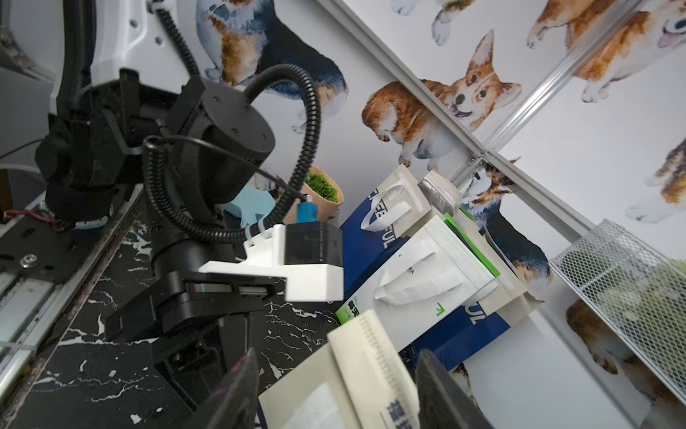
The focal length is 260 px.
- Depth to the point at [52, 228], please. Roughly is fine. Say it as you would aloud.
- Thirty-one centimetres
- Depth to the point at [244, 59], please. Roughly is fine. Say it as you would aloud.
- Fifty-five centimetres
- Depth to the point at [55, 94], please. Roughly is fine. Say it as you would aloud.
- Twenty-five centimetres
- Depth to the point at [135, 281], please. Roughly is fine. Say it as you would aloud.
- Thirty-four centimetres
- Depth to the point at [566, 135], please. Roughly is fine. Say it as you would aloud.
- Sixty-five centimetres
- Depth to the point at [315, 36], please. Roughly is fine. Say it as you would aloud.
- Fifty-five centimetres
